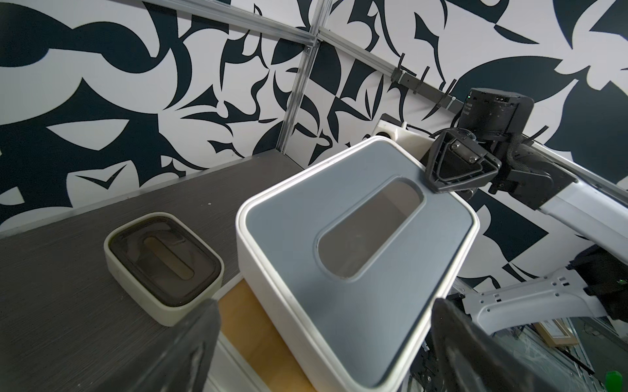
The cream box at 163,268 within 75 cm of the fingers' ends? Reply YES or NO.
YES

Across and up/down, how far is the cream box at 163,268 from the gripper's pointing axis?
27.2 cm to the left, then 20.0 cm down

